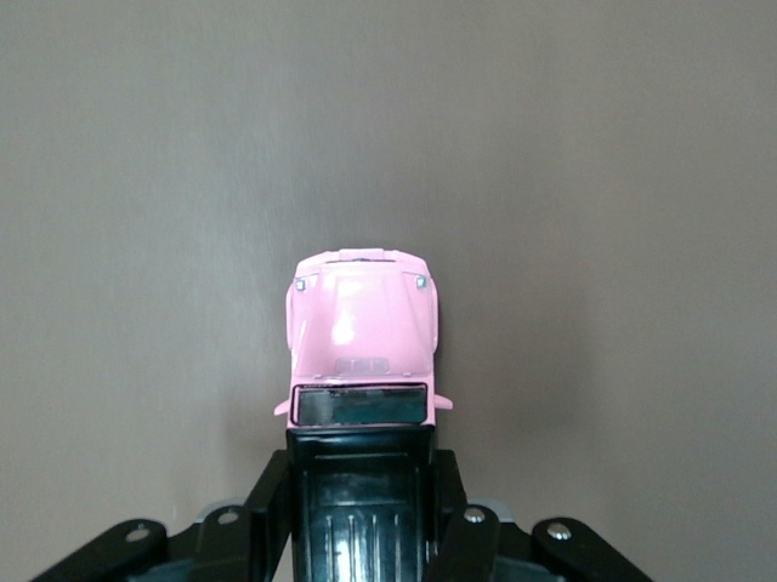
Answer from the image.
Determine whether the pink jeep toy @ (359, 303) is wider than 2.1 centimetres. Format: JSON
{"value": true}
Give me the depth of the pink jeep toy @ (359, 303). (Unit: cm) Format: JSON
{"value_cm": 14.8}
